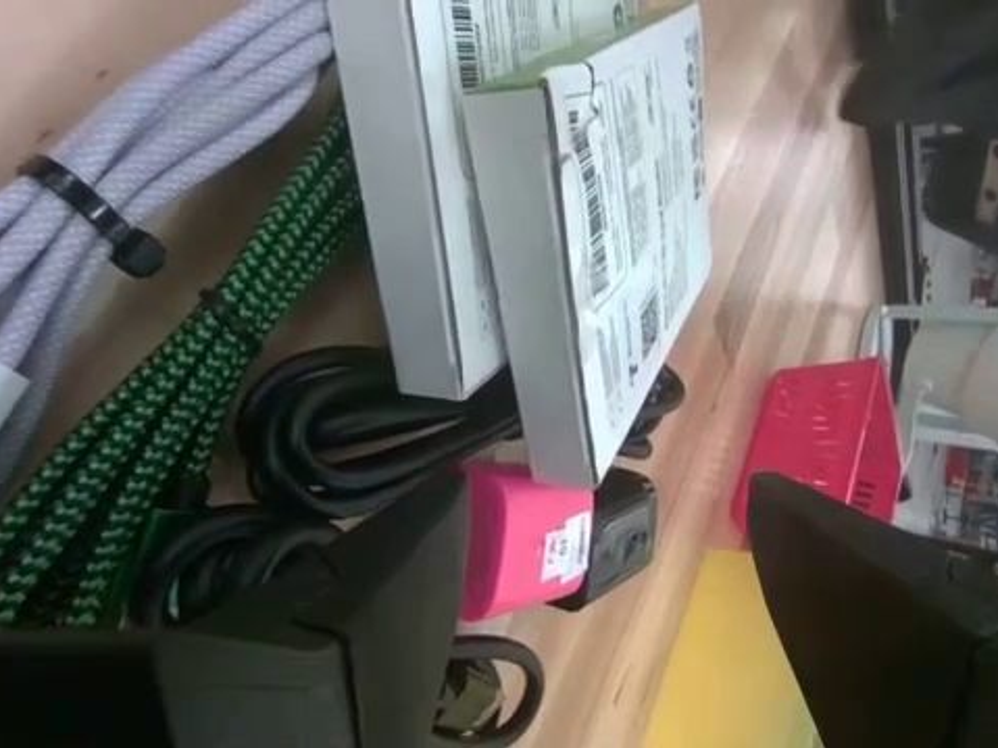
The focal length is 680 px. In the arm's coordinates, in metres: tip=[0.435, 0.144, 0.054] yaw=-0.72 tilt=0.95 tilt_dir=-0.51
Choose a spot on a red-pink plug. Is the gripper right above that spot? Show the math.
Red-pink plug: pixel (530, 551)
Where the gripper would land: (403, 440)
Offset right in the image ~ 0.024 m
Offset up in the image ~ -0.028 m
Image right, in the arm's axes = (cos(yaw), sin(yaw)) = (cos(-0.72), sin(-0.72)) = (0.752, -0.659)
Image up, in the arm's axes = (-sin(yaw), cos(yaw)) = (0.659, 0.752)
Move = offset right * image right + offset up * image up = 0.024 * (0.752, -0.659) + (-0.028) * (0.659, 0.752) = (0.000, -0.037) m
Goal = tip + move = (0.435, 0.144) + (0.000, -0.037) = (0.435, 0.107) m
Distance to move = sqrt(0.000**2 + (-0.037)**2) = 0.037 m
Lined up (within 0.02 m)? 0.037 >= 0.02, so no
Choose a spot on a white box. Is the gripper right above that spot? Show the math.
White box: pixel (584, 126)
Where the gripper would land: (403, 440)
Offset right in the image ~ 0.017 m
Offset up in the image ~ 0.061 m
Image right, in the arm's axes = (cos(yaw), sin(yaw)) = (cos(-0.72), sin(-0.72)) = (0.752, -0.659)
Image up, in the arm's axes = (-sin(yaw), cos(yaw)) = (0.659, 0.752)
Move = offset right * image right + offset up * image up = 0.017 * (0.752, -0.659) + 0.061 * (0.659, 0.752) = (0.053, 0.035) m
Goal = tip + move = (0.435, 0.144) + (0.053, 0.035) = (0.488, 0.179) m
Distance to move = sqrt(0.053**2 + 0.035**2) = 0.064 m
Lined up (within 0.02 m)? 0.064 >= 0.02, so no
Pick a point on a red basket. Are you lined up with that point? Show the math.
Red basket: pixel (826, 428)
Where the gripper would land: (403, 440)
Offset right in the image ~ 0.262 m
Offset up in the image ~ -0.051 m
Image right, in the arm's axes = (cos(yaw), sin(yaw)) = (cos(-0.72), sin(-0.72)) = (0.752, -0.659)
Image up, in the arm's axes = (-sin(yaw), cos(yaw)) = (0.659, 0.752)
Move = offset right * image right + offset up * image up = 0.262 * (0.752, -0.659) + (-0.051) * (0.659, 0.752) = (0.163, -0.211) m
Goal = tip + move = (0.435, 0.144) + (0.163, -0.211) = (0.598, -0.067) m
Distance to move = sqrt(0.163**2 + (-0.211)**2) = 0.267 m
Lined up (within 0.02 m)? 0.267 >= 0.02, so no
